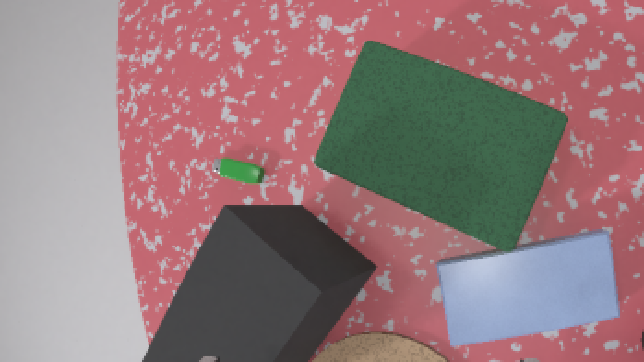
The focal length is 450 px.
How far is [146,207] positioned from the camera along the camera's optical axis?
0.290m

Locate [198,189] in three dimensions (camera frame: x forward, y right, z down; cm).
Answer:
(27.2, -7.6, 0.5)

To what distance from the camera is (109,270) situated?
1.550 metres

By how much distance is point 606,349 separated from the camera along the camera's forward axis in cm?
17.6

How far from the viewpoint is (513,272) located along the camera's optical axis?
17.9 centimetres

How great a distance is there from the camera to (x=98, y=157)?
159.9 cm

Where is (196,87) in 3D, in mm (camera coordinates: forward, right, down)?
(277, -81, -59)

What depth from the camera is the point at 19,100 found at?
1.910 m

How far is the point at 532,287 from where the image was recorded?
17.5 centimetres

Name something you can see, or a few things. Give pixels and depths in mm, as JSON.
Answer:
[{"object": "plug", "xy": [238, 170], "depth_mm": 251}, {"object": "sponge", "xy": [441, 143], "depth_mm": 180}, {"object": "block", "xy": [255, 307], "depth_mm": 170}]

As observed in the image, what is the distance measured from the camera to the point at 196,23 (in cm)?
28.2

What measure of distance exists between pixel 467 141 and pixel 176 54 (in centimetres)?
20.5
